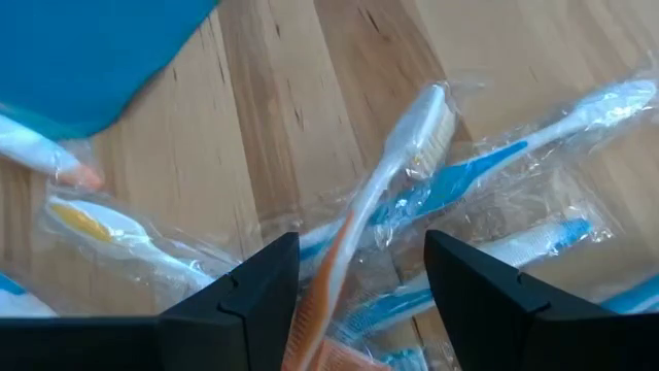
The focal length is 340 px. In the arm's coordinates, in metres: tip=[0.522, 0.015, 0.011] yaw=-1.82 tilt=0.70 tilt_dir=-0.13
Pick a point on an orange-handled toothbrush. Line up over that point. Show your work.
Orange-handled toothbrush: pixel (386, 180)
Going straight down, the gripper lands at: (368, 242)
Gap right in the picture ≈ 0.007 m
Gap up in the picture ≈ 0.018 m
Picture right, in the arm's axes = (cos(yaw), sin(yaw)) = (cos(-1.82), sin(-1.82)) = (-0.247, -0.969)
Picture up, in the arm's axes = (-sin(yaw), cos(yaw)) = (0.969, -0.247)
Move = gap right × picture right + gap up × picture up = 0.007 × (-0.247, -0.969) + 0.018 × (0.969, -0.247) = (0.016, -0.011) m
Target = tip + move = (0.522, 0.015) + (0.016, -0.011) = (0.538, 0.004) m
Distance to move = √(0.016² + (-0.011)²) = 0.019 m
Lined up before the move (within 0.02 m)? 0.019 < 0.02, so yes
